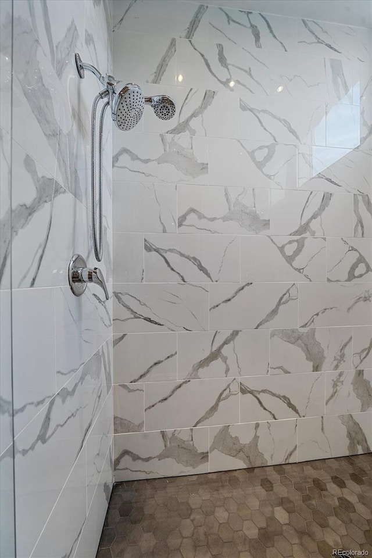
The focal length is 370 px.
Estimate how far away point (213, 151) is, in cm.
206.3
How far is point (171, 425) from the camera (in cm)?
202.1
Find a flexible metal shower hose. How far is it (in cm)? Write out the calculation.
Pixel: (93, 181)
Opposite edges: (96, 259), (100, 92)
Size in pixels = √((100 - 96)² + (259 - 92)²) = 167 px
Real size ≈ 62.2 cm
Distance from the camera = focal length · real size / size in pixels = 370 · 62.2 / 167 = 137.8 cm
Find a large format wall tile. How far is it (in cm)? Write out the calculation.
Pixel: (159, 157)
Opposite edges: (114, 155), (207, 161)
Size in pixels = √((207 - 114)² + (161 - 155)²) = 93 px
Real size ≈ 51.1 cm
Distance from the camera = focal length · real size / size in pixels = 370 · 51.1 / 93 = 203.3 cm
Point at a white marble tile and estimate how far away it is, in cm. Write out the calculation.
Pixel: (32, 353)
Opposite edges: (18, 433), (35, 289)
Size in pixels = √((35 - 18)² + (433 - 289)²) = 145 px
Real size ≈ 36.5 cm
Distance from the camera = focal length · real size / size in pixels = 370 · 36.5 / 145 = 93.1 cm
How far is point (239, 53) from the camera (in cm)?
208.6
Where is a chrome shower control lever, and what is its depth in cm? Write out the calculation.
Pixel: (84, 276)
Opposite edges: (69, 264), (109, 297)
Size in pixels = √((109 - 69)² + (297 - 264)²) = 52 px
Real size ≈ 17.9 cm
Distance from the camera = focal length · real size / size in pixels = 370 · 17.9 / 52 = 127.4 cm
